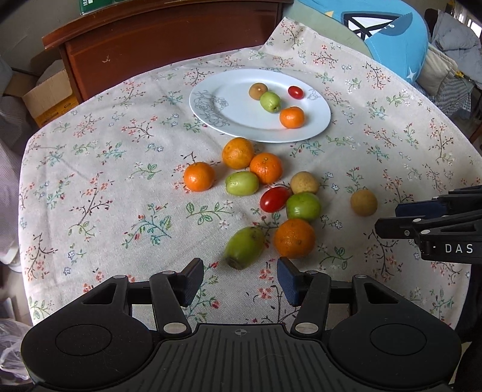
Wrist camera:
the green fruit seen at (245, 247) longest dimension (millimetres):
38
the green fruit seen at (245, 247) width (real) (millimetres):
26
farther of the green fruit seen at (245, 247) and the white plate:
white plate
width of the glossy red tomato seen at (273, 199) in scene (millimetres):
21
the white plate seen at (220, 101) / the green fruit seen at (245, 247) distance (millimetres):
231
